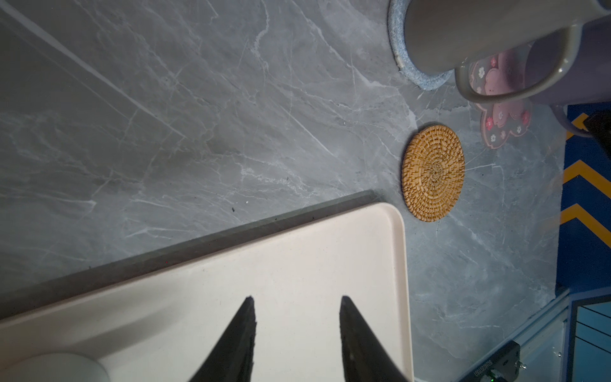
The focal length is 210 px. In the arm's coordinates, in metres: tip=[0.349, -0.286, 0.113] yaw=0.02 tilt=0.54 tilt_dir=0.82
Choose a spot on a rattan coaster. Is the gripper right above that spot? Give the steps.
Rattan coaster: pixel (433, 161)
Spot straight below the gripper: (254, 245)
Gap right in the image ~ 0.212 m
Gap up in the image ~ 0.066 m
Image right, in the arm's axes = (cos(yaw), sin(yaw)) = (cos(0.02), sin(0.02)) = (1.000, 0.020)
Image up, in the arm's axes = (-sin(yaw), cos(yaw)) = (-0.020, 1.000)
Move = gap right * image right + gap up * image up = 0.212 * (1.000, 0.020) + 0.066 * (-0.020, 1.000) = (0.211, 0.070) m
Goal = tip + move = (0.349, -0.286) + (0.211, 0.070) = (0.560, -0.216) m
Length of the move = sqrt(0.211**2 + 0.070**2) = 0.222 m
Lined up (within 0.02 m)? 0.222 >= 0.02, so no
